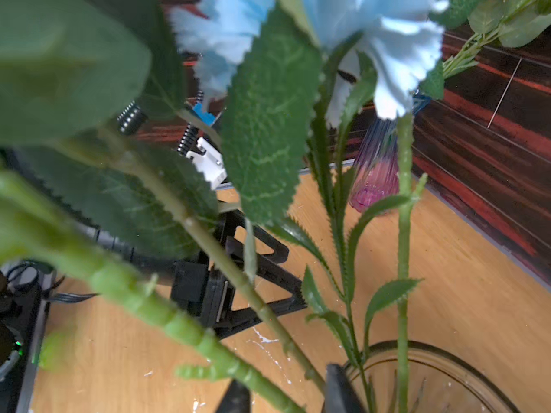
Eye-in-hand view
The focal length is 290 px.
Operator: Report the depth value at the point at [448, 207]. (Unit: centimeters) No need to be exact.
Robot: 58 centimeters
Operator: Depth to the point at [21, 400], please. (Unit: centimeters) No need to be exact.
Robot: 31 centimeters
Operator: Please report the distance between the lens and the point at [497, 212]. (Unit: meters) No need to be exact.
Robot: 0.53 meters
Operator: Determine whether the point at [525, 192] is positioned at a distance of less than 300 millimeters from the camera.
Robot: no
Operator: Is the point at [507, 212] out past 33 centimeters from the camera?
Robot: yes
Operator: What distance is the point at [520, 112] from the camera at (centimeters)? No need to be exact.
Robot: 47 centimeters
